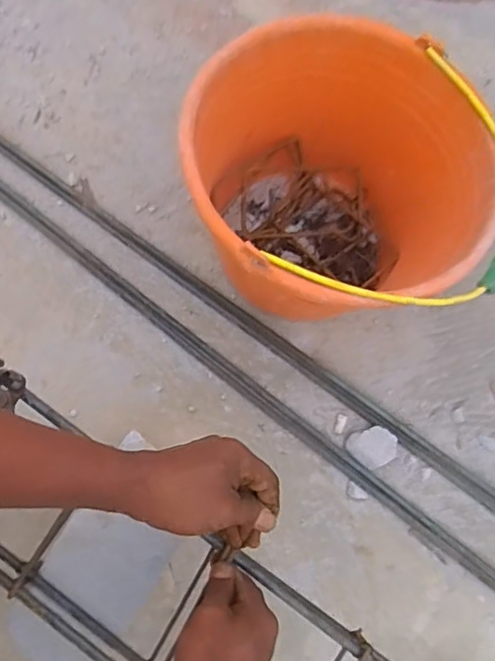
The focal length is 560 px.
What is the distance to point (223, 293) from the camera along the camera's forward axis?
0.743 meters

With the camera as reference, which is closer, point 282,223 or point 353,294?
point 353,294

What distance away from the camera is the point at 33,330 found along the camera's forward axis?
2.288 feet

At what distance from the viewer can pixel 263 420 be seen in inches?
27.74

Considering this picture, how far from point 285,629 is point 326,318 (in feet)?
1.273

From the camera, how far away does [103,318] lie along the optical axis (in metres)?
0.715

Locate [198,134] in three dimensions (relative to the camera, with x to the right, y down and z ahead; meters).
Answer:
(-0.053, -0.203, 0.595)

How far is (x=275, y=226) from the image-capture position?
75.6cm

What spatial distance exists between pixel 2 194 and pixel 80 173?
4.39 inches

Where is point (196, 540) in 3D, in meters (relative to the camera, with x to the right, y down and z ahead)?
(-0.062, 0.253, 0.652)

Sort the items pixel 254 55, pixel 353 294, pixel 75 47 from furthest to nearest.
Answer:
pixel 75 47 → pixel 254 55 → pixel 353 294

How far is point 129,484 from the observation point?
34.9 centimetres

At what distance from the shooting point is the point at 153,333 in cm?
71.7

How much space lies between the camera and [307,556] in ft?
2.158

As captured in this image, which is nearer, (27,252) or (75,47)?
(27,252)

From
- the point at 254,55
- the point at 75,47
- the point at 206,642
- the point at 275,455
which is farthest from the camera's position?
the point at 75,47

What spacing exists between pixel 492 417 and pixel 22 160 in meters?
0.713

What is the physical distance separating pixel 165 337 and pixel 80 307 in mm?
119

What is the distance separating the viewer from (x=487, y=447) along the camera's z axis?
73.2 centimetres

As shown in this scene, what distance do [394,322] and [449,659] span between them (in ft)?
1.325

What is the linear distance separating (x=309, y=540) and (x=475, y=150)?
0.456 m

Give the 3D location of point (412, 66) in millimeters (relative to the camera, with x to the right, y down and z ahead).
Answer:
(158, -257, 592)

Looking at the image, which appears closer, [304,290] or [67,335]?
[304,290]
